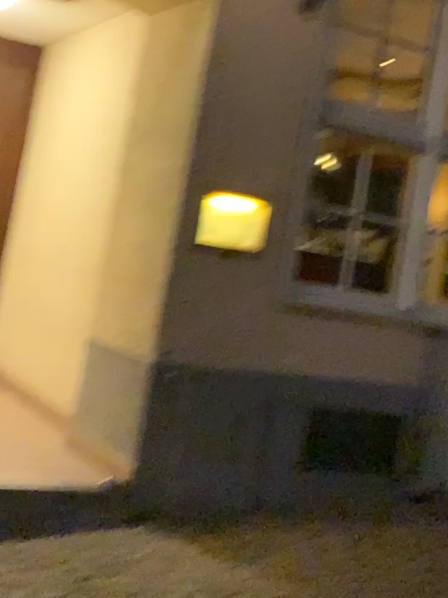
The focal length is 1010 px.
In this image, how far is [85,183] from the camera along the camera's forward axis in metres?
4.90

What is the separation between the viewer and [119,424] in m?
4.85

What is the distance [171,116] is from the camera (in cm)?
482

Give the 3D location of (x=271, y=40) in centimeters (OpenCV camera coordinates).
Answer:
(23, -125, 482)

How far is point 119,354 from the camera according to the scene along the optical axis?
15.8 feet

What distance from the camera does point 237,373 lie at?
195 inches

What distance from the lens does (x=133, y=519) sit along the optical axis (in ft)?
15.6

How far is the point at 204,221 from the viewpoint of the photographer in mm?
4857

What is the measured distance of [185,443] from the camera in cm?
494

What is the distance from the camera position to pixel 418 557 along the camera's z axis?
445 centimetres

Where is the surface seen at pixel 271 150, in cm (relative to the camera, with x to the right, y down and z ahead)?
(23, -72, 487)

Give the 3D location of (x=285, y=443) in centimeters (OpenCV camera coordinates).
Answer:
(30, 70, 502)
